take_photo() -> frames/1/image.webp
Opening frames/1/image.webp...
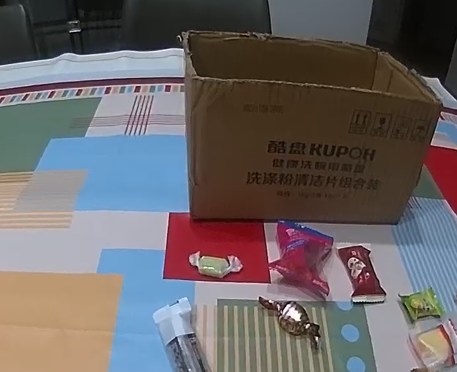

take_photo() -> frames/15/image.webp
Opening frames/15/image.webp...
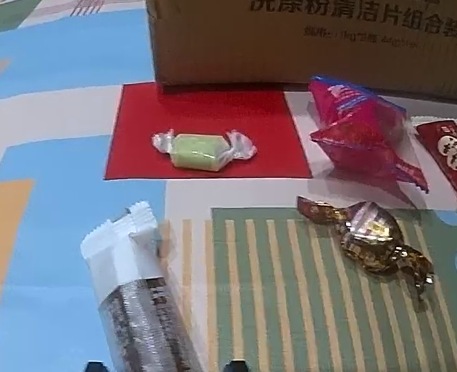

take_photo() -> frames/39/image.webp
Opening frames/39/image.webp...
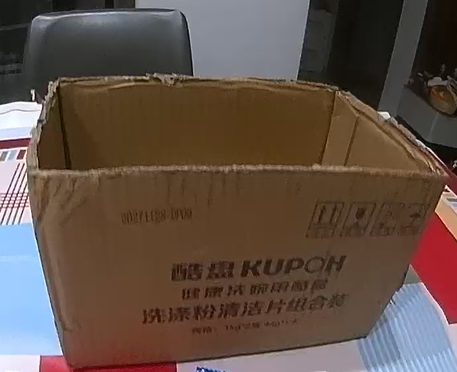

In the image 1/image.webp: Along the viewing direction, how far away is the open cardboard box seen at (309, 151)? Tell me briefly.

355 millimeters, roughly.

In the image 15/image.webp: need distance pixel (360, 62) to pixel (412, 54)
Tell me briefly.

It comes to 35 millimeters.

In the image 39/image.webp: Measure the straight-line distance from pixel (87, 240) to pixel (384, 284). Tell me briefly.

The distance is about 192 millimeters.

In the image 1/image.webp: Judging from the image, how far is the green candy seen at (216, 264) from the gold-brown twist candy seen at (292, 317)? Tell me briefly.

The distance is about 84 millimeters.

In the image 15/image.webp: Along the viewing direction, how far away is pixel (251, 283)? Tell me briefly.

Somewhere near 144 millimeters.

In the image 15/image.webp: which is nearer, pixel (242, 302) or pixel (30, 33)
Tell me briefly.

Pixel (242, 302) is nearer the lens.

